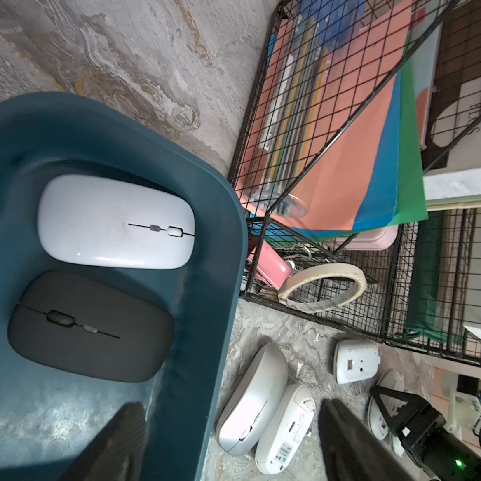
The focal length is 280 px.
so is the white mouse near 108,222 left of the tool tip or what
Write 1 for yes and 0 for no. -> 1
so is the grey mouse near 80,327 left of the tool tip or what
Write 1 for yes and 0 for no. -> 1
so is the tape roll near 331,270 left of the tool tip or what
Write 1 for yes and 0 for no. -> 0
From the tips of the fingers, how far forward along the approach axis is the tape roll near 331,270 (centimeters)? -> roughly 16.1 centimeters
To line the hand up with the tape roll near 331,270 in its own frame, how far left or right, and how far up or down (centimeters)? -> right by 9.2 centimeters and down by 4.2 centimeters
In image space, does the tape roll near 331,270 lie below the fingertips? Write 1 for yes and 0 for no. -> 0
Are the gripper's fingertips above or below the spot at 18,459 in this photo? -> above
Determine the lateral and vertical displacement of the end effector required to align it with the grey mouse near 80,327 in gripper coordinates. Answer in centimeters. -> left by 9.8 centimeters and down by 3.3 centimeters
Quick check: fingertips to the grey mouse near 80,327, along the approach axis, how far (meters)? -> roughly 0.078 meters
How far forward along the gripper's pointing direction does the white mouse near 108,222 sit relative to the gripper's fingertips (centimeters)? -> roughly 11.3 centimeters
